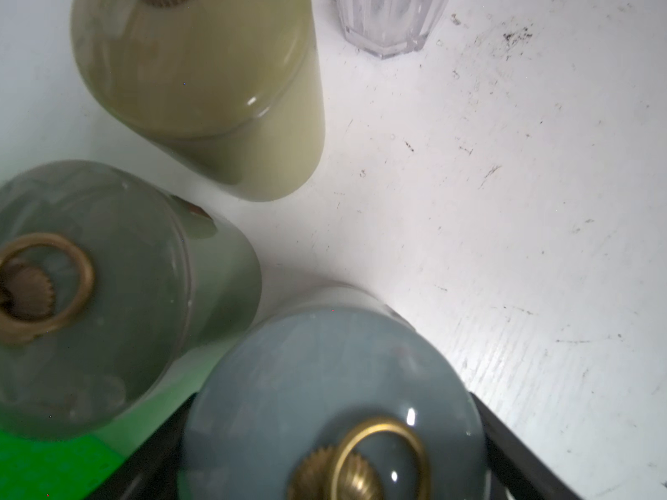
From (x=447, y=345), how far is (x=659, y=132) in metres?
0.172

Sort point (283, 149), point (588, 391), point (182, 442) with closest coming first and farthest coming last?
point (182, 442), point (283, 149), point (588, 391)

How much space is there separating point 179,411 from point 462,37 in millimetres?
229

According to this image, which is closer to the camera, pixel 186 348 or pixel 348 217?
pixel 186 348

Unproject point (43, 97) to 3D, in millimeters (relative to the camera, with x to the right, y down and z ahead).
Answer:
(-193, -95, 183)

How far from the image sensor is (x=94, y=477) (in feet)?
0.442

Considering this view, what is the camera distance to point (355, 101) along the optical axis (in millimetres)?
173

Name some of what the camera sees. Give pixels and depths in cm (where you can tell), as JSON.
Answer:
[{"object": "clear glass", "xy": [383, 25]}, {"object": "beige canister", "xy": [205, 86], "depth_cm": 8.2}, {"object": "grey-green canister", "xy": [67, 294], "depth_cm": 7.3}, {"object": "blue-grey canister", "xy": [318, 355]}]

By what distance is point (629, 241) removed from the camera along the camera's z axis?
0.523ft

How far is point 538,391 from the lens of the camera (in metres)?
0.155

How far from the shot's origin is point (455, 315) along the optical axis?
0.525ft

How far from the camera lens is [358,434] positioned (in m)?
0.063

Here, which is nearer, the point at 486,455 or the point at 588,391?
the point at 486,455

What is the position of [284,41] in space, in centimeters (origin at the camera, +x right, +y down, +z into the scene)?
(-1.5, -6.0, 8.5)

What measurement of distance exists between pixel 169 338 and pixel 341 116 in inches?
5.77

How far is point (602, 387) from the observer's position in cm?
15.4

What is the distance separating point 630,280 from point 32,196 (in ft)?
0.874

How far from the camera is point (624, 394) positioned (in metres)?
0.153
